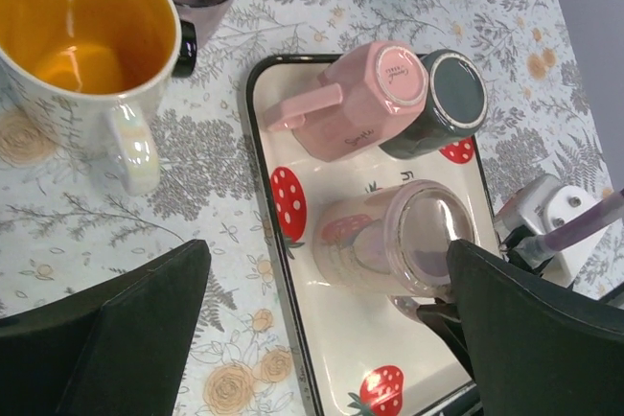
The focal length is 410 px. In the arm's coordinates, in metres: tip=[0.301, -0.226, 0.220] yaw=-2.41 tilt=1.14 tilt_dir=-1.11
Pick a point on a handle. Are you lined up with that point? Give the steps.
Handle: at (285, 117)
Going straight down, the gripper lands at: (200, 259)
Error right in the image: about 0.044 m
Error up in the image: about 0.107 m
Image right, in the arm's axes = (cos(yaw), sin(yaw)) = (cos(-2.41), sin(-2.41)) = (-0.744, -0.668)
Image up, in the arm's axes = (-sin(yaw), cos(yaw)) = (0.668, -0.744)
Move = error right * image right + error up * image up = 0.044 * (-0.744, -0.668) + 0.107 * (0.668, -0.744) = (0.039, -0.109) m
New position = tip + move = (0.301, -0.226) + (0.039, -0.109) = (0.340, -0.335) m
Distance to move = sqrt(0.039^2 + (-0.109)^2) = 0.116 m
Lined up (within 0.02 m)? 0.116 >= 0.02, so no
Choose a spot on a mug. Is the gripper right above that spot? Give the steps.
Mug: at (363, 101)
Going straight down, the gripper lands at: (200, 259)
Error right in the image: about 0.085 m
Error up in the image: about 0.113 m
Image right, in the arm's axes = (cos(yaw), sin(yaw)) = (cos(-2.41), sin(-2.41)) = (-0.744, -0.668)
Image up, in the arm's axes = (-sin(yaw), cos(yaw)) = (0.668, -0.744)
Move = error right * image right + error up * image up = 0.085 * (-0.744, -0.668) + 0.113 * (0.668, -0.744) = (0.012, -0.141) m
New position = tip + move = (0.301, -0.226) + (0.012, -0.141) = (0.313, -0.367) m
Distance to move = sqrt(0.012^2 + (-0.141)^2) = 0.142 m
Lined up (within 0.02 m)? 0.142 >= 0.02, so no
